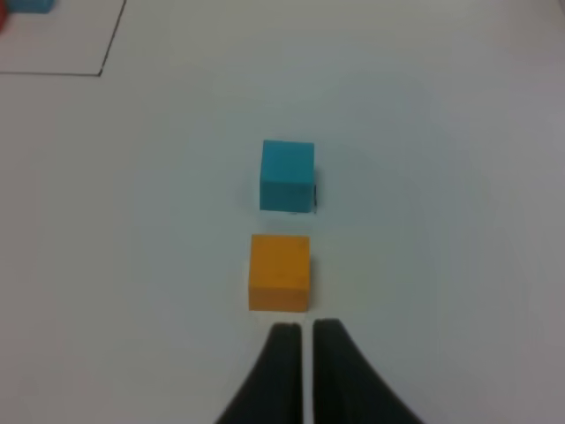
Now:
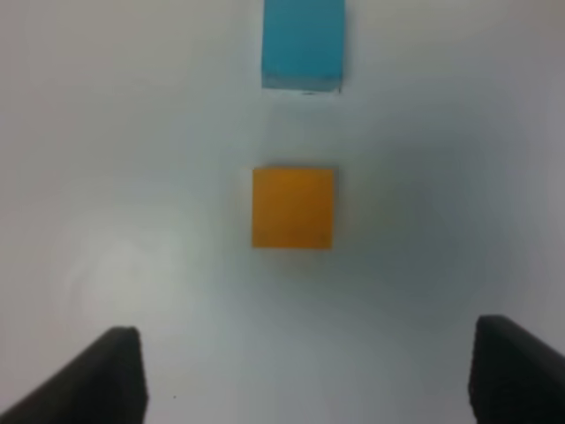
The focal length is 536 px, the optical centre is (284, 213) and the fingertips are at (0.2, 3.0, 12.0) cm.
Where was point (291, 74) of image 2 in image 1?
[280, 184]
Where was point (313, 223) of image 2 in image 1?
[295, 265]
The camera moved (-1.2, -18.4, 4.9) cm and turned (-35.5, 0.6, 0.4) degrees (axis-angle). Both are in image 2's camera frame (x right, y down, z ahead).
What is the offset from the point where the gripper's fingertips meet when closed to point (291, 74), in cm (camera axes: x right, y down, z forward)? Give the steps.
Same point in image 1: (280, 184)
Lens distortion: small
Corrected for the turn = (280, 184) rotated by (35.5, -0.6, -0.4) degrees = (271, -215)
Parallax in y = -215 - 74 = -289 px
Pixels from centre = -215 - 213 = -428 px
Depth = (focal length · move down - pixels from centre · move ahead) / parallax = (536 · (-18.4) - (-428) · 4.9) / (-289) = (-9862.4 - (-2097.2)) / (-289) = -7765.2 / (-289) = 26.9 cm
Right of the camera = (x - centre x) · depth / focal length = (291 - 284) · 26.9 / 536 = 0.4 cm
Down from the camera = (y - centre y) · depth / focal length = (74 - 213) · 26.9 / 536 = -7.0 cm
Offset = (right, down, depth) - fingertips = (0.4, -7.0, 26.9) - (0.2, 3.0, 12.0) = (0.2, -10.0, 14.9) cm
Between the fingers? no
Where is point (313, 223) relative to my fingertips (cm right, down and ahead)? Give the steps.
Same point in image 1: (295, 265)
Lens distortion: small
Corrected for the turn = (295, 265) rotated by (35.5, -0.6, -0.4) degrees = (290, -96)
Parallax in y = -96 - 223 = -319 px
Pixels from centre = -96 - 213 = -309 px
Depth = (focal length · move down - pixels from centre · move ahead) / parallax = (536 · (-18.4) - (-309) · 4.9) / (-319) = (-9862.4 - (-1514.1)) / (-319) = -8348.3 / (-319) = 26.2 cm
Right of the camera = (x - centre x) · depth / focal length = (313 - 284) · 26.2 / 536 = 1.4 cm
Down from the camera = (y - centre y) · depth / focal length = (223 - 213) · 26.2 / 536 = 0.5 cm
Offset = (right, down, depth) - fingertips = (1.4, 0.5, 26.2) - (0.2, 3.0, 12.0) = (1.2, -2.5, 14.2) cm
Between the fingers? no
